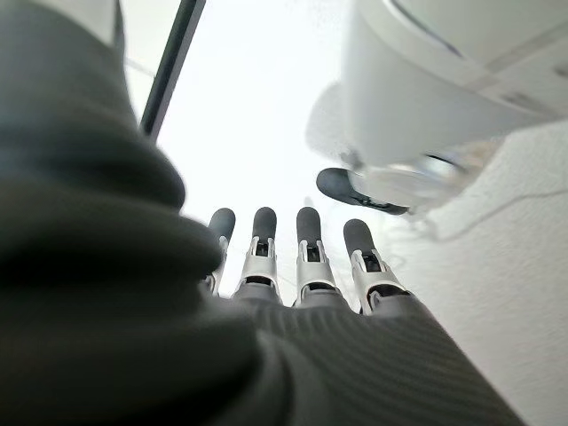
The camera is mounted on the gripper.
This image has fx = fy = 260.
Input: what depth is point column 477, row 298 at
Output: 19.4 inches.
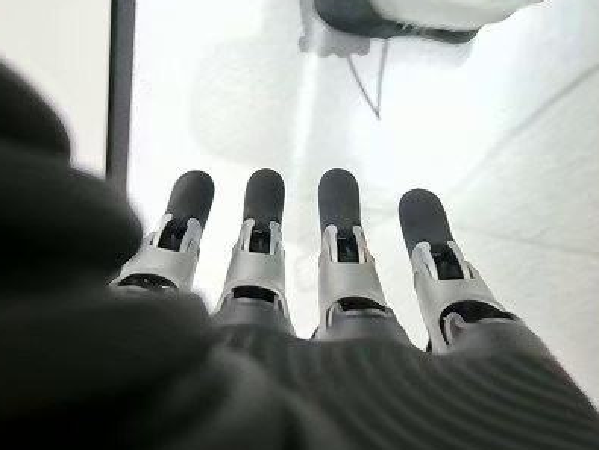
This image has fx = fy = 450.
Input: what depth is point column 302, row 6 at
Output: 20.3 inches.
